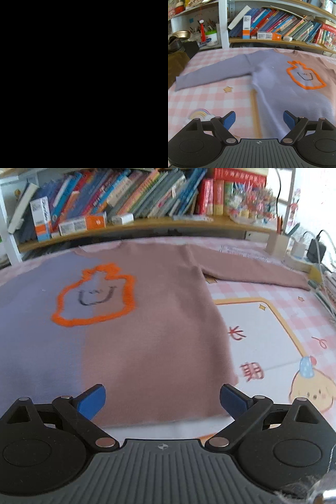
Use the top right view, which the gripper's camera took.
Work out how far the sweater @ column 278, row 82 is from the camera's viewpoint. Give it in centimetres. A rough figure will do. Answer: I'd estimate 28 cm.
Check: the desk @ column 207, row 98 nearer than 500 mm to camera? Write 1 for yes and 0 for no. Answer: 1
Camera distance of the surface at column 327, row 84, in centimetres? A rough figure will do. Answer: Around 28 cm.
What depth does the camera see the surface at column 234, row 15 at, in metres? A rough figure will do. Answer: 0.60 m or so.
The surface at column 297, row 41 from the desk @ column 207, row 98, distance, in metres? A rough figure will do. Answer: They're about 0.65 m apart.
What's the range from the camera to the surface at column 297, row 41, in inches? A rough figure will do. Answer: About 23 in from the camera.
